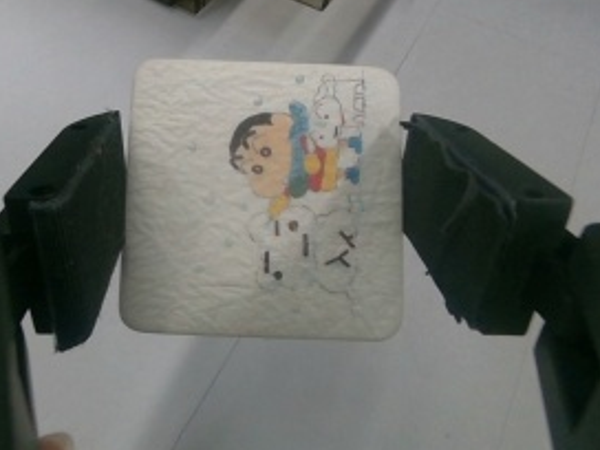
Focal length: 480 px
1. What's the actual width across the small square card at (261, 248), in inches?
2.1
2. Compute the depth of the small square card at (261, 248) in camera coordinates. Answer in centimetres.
9.1
